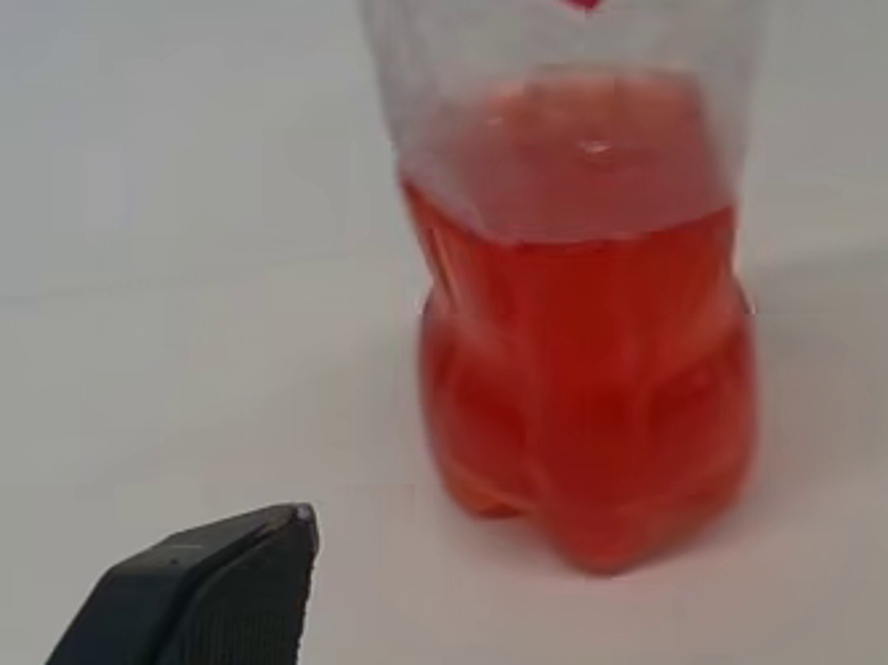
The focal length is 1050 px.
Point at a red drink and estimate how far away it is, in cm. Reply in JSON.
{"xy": [588, 368], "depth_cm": 16.5}
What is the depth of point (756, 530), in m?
0.198
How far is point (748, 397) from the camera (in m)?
0.187
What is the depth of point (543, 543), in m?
0.200
